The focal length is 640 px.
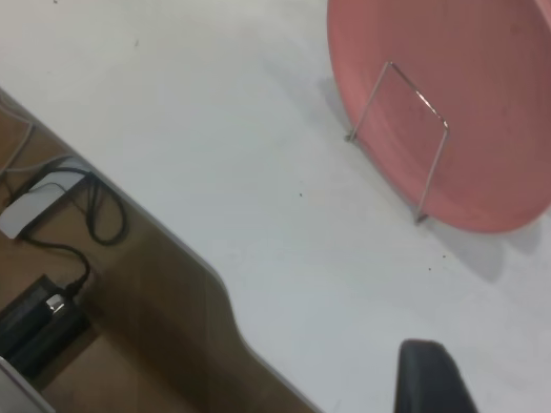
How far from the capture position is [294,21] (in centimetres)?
54.4

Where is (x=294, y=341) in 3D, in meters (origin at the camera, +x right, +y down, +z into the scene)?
(0.013, 0.089, 0.421)

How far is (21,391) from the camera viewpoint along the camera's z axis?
2.354 ft

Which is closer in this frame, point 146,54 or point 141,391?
point 146,54

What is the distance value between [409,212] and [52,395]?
1072mm

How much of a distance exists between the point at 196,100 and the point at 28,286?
1041mm

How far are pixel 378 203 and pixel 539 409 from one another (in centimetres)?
17.0

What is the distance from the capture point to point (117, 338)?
53.35 inches

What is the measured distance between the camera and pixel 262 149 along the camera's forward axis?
0.487 m

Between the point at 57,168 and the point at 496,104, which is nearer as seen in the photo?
the point at 496,104

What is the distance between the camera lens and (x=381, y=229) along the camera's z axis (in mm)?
460

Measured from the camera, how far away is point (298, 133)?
0.494 m

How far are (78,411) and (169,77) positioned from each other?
985 millimetres

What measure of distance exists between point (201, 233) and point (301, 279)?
7.8 cm

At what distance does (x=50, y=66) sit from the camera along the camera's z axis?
0.515 metres

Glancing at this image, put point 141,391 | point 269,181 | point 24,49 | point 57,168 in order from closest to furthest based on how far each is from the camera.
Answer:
1. point 269,181
2. point 24,49
3. point 141,391
4. point 57,168

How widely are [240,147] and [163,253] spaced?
0.990m

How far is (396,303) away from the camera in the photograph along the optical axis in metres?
0.435

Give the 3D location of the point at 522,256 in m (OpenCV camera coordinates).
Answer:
(0.171, 0.035, 0.454)

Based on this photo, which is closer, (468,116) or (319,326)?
(468,116)

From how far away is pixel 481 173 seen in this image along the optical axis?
39.7 centimetres

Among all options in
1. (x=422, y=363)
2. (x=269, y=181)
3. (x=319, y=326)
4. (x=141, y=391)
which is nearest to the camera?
(x=422, y=363)

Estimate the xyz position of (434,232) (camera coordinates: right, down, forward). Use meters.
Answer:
(0.113, 0.019, 0.460)
